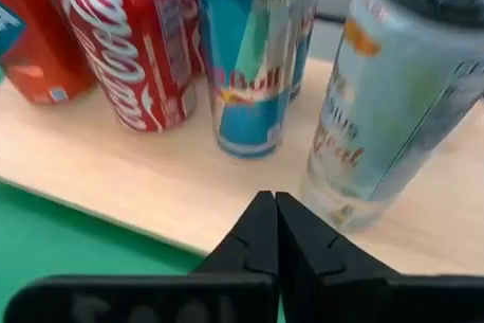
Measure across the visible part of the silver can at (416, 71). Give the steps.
Physical size ≈ 5.4 cm
Edge pixels: (349, 13), (465, 114)
Size in the image = √((465 - 349)² + (114 - 13)²) = 154 px
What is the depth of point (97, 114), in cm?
26.9
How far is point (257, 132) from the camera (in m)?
0.222
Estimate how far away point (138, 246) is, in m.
0.259
